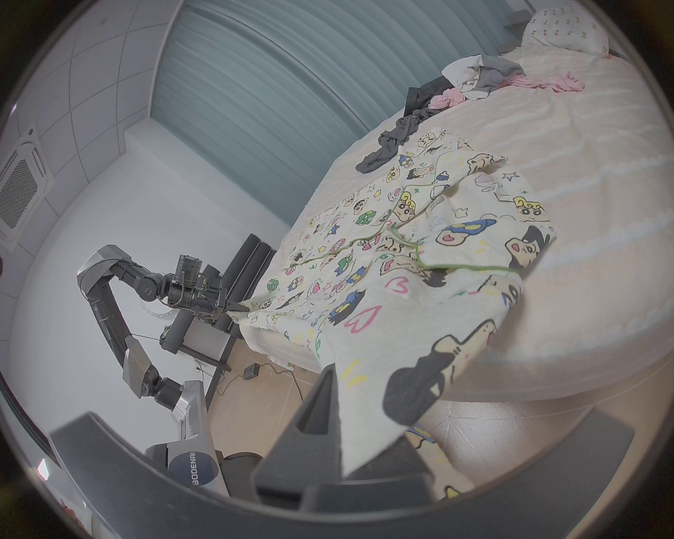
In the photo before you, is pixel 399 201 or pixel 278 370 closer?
pixel 399 201

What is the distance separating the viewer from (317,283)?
34.6 centimetres

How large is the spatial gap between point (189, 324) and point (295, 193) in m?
1.883

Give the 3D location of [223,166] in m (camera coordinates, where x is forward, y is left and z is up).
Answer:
(1.879, 1.433, 1.303)

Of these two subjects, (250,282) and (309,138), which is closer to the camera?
(309,138)

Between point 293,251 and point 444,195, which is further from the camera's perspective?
point 293,251

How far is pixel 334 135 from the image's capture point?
4.749ft

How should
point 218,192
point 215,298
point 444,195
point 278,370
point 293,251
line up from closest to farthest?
point 444,195, point 215,298, point 293,251, point 278,370, point 218,192

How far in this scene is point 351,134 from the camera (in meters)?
1.403

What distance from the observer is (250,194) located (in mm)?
2198

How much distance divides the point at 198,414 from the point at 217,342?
6.391 ft

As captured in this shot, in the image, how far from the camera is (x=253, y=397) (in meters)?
1.035

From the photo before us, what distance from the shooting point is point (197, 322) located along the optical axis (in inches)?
67.20

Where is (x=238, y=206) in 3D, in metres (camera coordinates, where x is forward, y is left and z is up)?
(2.088, 1.260, 0.817)

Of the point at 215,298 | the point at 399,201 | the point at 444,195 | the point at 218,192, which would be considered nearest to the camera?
the point at 444,195

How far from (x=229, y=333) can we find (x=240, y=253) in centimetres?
93.0

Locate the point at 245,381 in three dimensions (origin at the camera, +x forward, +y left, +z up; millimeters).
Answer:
(1241, 742, -914)

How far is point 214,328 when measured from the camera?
1.828m

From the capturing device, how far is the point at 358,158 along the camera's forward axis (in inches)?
31.18

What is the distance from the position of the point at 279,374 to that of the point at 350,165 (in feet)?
4.108

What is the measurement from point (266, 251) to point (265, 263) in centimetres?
15.5

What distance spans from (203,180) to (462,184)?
2.615 metres

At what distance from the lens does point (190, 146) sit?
164.7 centimetres
